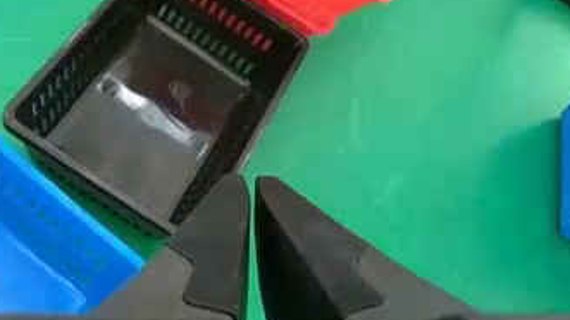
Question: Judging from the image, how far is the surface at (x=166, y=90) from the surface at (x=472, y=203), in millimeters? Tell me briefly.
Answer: The straight-line distance between the surface at (x=166, y=90) and the surface at (x=472, y=203) is 238 mm.

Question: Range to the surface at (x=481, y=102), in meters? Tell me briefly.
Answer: The camera sees the surface at (x=481, y=102) at a depth of 0.481 m.

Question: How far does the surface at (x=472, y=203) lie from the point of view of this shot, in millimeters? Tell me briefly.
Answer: The estimated depth of the surface at (x=472, y=203) from the camera is 431 mm.

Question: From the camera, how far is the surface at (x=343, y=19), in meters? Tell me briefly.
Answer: The depth of the surface at (x=343, y=19) is 0.450 m.

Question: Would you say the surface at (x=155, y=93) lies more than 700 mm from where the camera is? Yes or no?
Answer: No.

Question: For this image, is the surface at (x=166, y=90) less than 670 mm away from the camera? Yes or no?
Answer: Yes.

